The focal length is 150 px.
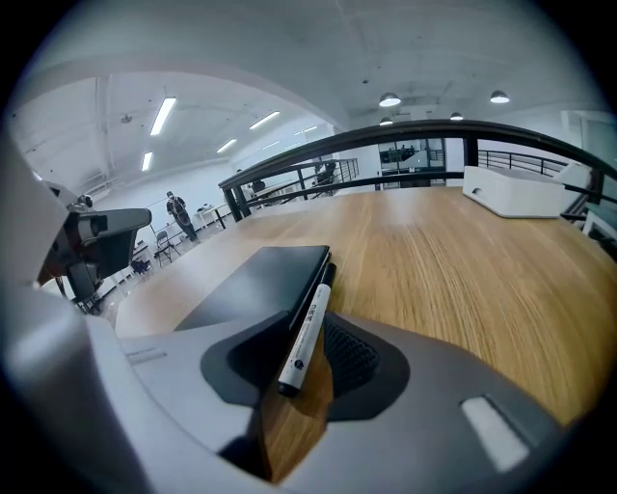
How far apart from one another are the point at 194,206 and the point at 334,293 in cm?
660.7

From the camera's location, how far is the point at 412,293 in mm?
130

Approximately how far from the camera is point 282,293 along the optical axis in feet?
0.53

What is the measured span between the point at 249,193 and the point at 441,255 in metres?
5.69

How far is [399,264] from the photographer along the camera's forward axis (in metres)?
0.17

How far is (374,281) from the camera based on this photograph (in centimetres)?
16.2

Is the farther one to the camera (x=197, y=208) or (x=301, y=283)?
(x=197, y=208)

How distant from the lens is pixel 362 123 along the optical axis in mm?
5086

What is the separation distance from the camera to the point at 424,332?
0.09 m

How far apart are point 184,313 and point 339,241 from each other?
0.30 metres

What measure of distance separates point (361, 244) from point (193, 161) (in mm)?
6906

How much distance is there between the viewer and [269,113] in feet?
12.26

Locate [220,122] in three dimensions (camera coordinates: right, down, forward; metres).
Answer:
(-2.735, -3.682, 3.344)

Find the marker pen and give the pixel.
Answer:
[307,327]

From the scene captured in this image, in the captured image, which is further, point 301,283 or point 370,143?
point 370,143

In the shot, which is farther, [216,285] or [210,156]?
[210,156]

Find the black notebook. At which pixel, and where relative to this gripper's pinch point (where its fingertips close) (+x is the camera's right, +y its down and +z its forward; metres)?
(255,285), offset (-0.064, 0.007, 0.080)

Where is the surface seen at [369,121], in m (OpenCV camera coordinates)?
(2.605, -5.114, 4.909)

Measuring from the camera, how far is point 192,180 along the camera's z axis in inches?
178.94
